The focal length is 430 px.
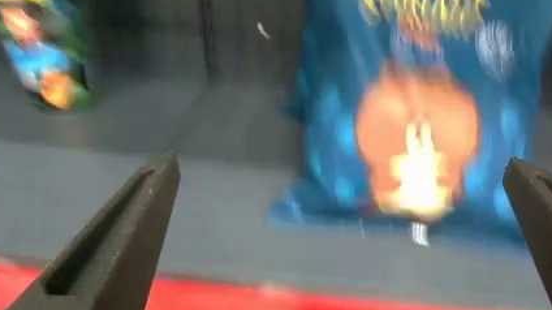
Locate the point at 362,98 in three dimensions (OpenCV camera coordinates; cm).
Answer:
(6.0, -3.9, 29.1)

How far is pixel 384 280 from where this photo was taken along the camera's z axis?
0.287 metres

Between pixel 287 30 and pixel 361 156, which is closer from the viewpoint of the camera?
pixel 361 156

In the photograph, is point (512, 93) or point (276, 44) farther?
point (276, 44)

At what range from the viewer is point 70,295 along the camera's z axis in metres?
0.079

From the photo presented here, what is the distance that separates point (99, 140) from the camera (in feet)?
1.431

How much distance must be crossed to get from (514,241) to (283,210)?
0.584 ft

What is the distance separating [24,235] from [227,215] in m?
0.152

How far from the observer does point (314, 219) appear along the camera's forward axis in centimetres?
33.4

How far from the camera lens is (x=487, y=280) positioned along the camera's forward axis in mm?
284

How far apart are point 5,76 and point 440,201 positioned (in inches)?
20.53

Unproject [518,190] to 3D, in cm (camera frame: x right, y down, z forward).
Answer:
(6.6, 1.0, 11.0)

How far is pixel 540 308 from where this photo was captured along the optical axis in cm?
26.3

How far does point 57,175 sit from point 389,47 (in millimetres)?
303

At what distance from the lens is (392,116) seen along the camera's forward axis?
28.5 centimetres

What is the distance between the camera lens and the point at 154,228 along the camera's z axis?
0.341ft

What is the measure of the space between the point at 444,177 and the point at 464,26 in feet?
0.358

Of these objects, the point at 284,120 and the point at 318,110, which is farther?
the point at 284,120

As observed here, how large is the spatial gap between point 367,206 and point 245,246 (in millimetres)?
98

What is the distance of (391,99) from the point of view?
285mm

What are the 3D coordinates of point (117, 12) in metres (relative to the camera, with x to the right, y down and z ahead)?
(-0.176, -0.161, 0.510)
